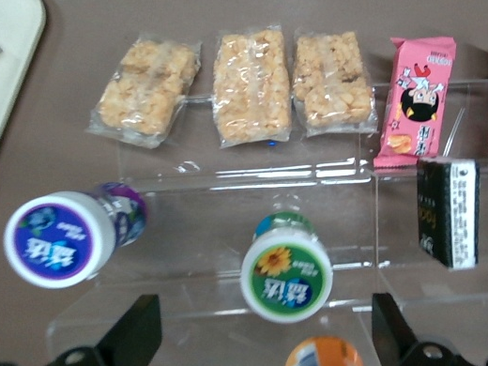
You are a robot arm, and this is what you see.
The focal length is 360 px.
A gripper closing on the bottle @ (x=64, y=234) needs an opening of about 0.053 m.
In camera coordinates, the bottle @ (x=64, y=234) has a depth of 0.205 m.
